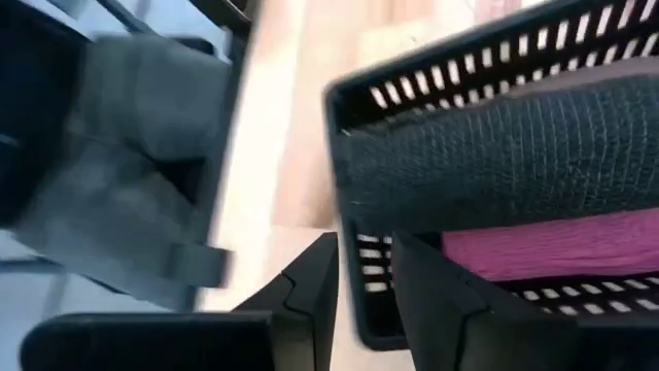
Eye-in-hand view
Measured sideways from the fingers, the position of the black tube at column 515, row 155 is 4.3 centimeters right.
The sideways correction needed to align the end effector with the pink-red tube at column 556, row 253 is 6.8 centimeters right.
Seen from the camera, the black tube at column 515, row 155 lies at a depth of 9.6 centimeters.
